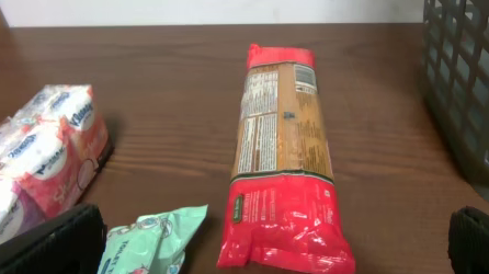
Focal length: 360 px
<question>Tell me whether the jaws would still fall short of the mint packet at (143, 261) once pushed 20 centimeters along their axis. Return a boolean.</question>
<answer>false</answer>
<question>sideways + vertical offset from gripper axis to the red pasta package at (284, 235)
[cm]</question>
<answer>0.7 to the right, 11.9 down</answer>
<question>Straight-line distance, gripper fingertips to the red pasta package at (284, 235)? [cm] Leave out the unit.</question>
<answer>16.0</answer>
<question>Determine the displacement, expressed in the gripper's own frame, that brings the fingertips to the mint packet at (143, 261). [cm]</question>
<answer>7.7 to the left, 10.5 down, 7.4 forward</answer>
